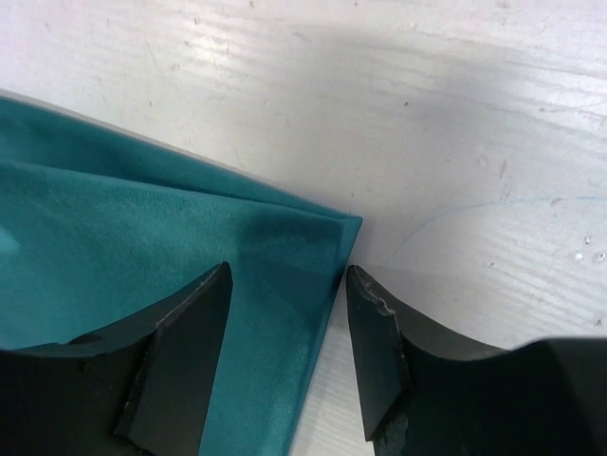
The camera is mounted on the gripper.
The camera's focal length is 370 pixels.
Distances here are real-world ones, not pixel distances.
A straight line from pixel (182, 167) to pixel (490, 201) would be 123 millimetres long.
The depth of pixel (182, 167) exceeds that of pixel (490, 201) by 36 millimetres.
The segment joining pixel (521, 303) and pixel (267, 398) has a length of 120 millimetres.
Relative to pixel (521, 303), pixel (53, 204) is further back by 52 millimetres.
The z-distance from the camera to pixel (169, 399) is 83 millimetres.
